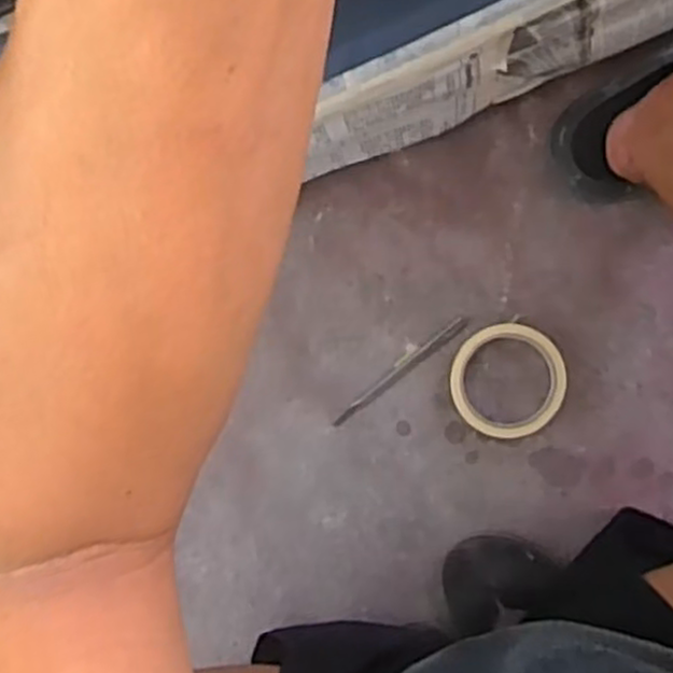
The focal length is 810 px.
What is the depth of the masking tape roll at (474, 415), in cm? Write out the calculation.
Opposite edges: (449, 381), (567, 381)
True span across the view ≈ 10.2 cm
Span in the image = 567 - 449 = 118 px
Depth = focal length * true span / span in the image = 810 * 10.2 / 118 = 70.0 cm
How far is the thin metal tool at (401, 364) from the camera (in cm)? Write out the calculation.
Opposite edges: (333, 423), (467, 317)
True span across the view ≈ 15.0 cm
Span in the image = sqrt((467 - 333)^2 + (423 - 317)^2) = 171 px
Depth = focal length * true span / span in the image = 810 * 15.0 / 171 = 71.1 cm
